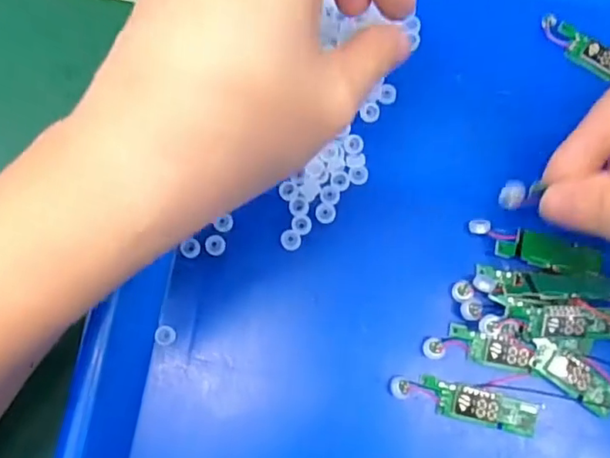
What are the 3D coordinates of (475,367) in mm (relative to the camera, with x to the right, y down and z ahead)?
(64, 52, 212)

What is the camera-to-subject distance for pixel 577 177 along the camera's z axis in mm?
182

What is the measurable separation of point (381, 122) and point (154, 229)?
0.409ft

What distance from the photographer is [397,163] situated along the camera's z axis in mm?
231

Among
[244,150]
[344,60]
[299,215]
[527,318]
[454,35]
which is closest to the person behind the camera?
[244,150]

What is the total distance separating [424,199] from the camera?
0.227m

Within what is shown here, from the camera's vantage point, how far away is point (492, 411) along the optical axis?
20.3 centimetres

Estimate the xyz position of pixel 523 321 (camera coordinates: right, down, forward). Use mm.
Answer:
(79, 34, 205)

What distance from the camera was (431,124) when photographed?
0.236 m

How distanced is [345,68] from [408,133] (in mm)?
72

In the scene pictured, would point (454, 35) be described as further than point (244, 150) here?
Yes

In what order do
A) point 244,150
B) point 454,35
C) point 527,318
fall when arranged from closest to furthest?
1. point 244,150
2. point 527,318
3. point 454,35

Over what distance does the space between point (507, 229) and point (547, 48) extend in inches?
3.32

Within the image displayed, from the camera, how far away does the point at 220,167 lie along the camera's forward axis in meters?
0.145

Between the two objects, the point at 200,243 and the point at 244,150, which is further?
the point at 200,243

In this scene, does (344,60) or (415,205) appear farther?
(415,205)

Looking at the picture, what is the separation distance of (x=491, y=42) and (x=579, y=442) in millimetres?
166

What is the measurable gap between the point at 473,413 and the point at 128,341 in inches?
5.07

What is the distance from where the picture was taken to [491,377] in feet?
0.688

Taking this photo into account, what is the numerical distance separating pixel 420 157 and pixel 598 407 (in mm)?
115

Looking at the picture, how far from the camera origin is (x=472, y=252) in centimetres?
22.1

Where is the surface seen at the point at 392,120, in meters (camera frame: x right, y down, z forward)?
(0.036, -0.045, 0.235)

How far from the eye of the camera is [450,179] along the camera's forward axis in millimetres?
228
